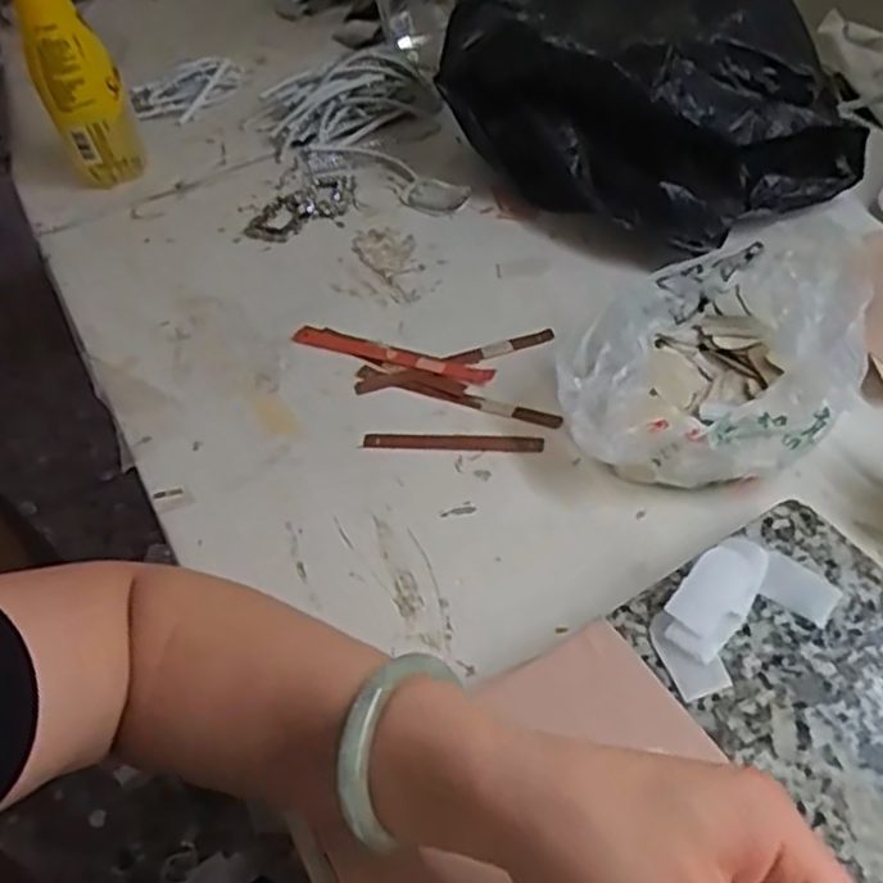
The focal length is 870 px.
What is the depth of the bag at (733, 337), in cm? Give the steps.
Endpoints: (557, 361), (866, 361)
True size ≈ 17.8 cm
Size in the image = 866 − 557 = 309 px
Distance = focal length × true size / size in the image = 870 × 17.8 / 309 = 50.1 cm
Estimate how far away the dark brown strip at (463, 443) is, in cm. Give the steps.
Endpoints: (363, 440), (544, 445)
True size ≈ 10.8 cm
Size in the image = √((544 − 363)² + (445 − 440)²) = 181 px
Distance = focal length × true size / size in the image = 870 × 10.8 / 181 = 51.9 cm
